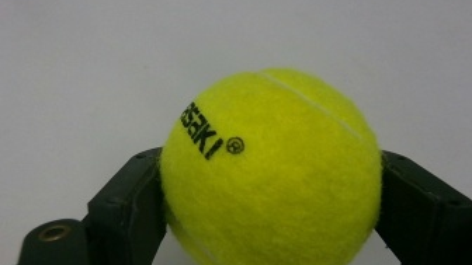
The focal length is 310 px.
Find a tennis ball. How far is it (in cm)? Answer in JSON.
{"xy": [271, 167], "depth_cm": 6.7}
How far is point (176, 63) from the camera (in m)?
0.178
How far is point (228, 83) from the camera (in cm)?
8.0
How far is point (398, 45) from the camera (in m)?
0.198
